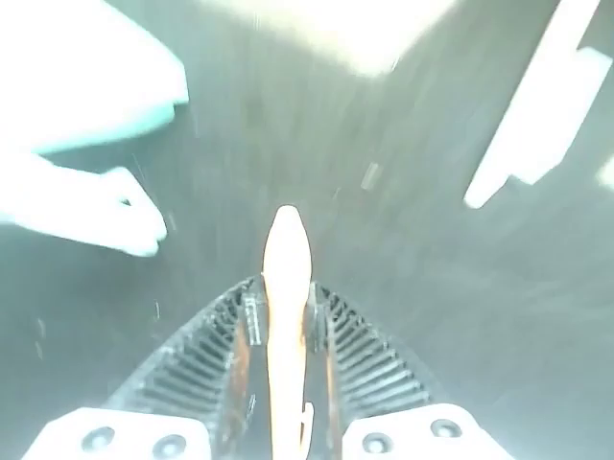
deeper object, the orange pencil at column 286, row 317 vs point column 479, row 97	Point column 479, row 97.
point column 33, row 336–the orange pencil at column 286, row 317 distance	16.6 cm.
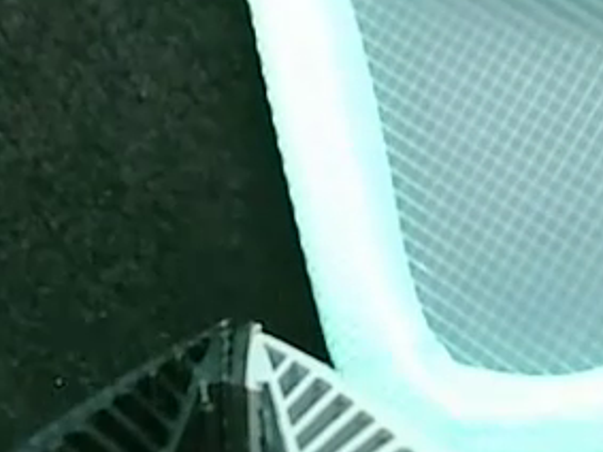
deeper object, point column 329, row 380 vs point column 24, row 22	Point column 24, row 22.
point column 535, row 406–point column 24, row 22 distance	10.6 cm.
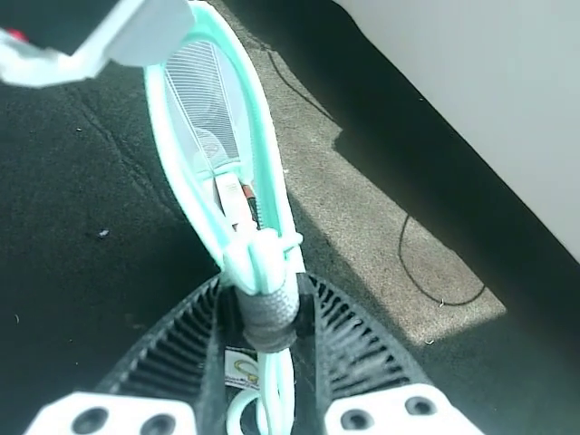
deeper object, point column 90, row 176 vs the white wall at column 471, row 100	The white wall at column 471, row 100.
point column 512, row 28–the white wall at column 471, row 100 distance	8.0 cm.
